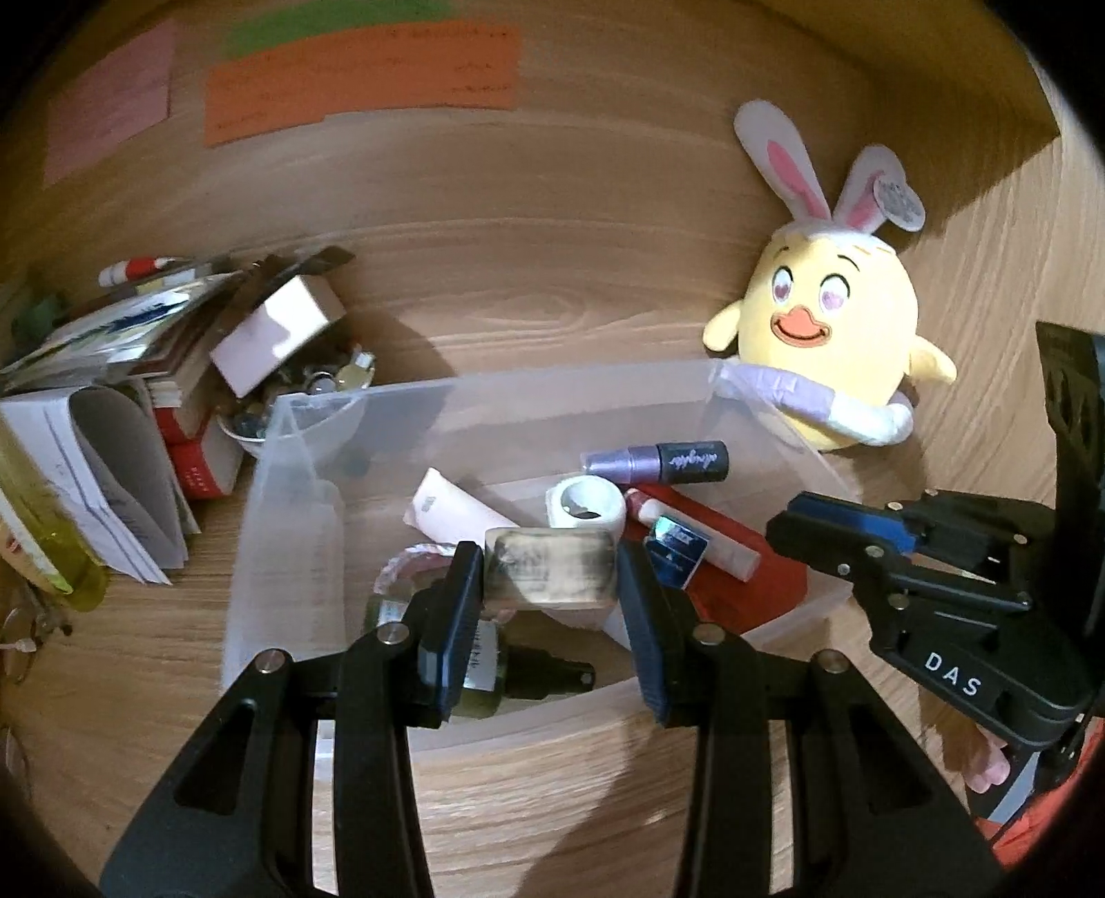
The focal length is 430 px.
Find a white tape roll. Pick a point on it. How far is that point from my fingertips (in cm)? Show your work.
Where the fingertips would meet: pixel (551, 557), depth: about 13.1 cm
White tape roll: pixel (585, 500), depth: about 21.7 cm
Ahead = object depth - fingertip depth = 21.7 - 13.1 = 8.6 cm
Right of the fingertips: about 1.7 cm
Down from the fingertips: about -0.7 cm
Straight-line distance = sqrt(ahead^2 + right^2 + down^2) = sqrt(8.6^2 + 1.7^2 + (-0.7)^2) = 8.8 cm
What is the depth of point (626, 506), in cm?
22.7
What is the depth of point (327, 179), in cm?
20.2
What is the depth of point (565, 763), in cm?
14.0
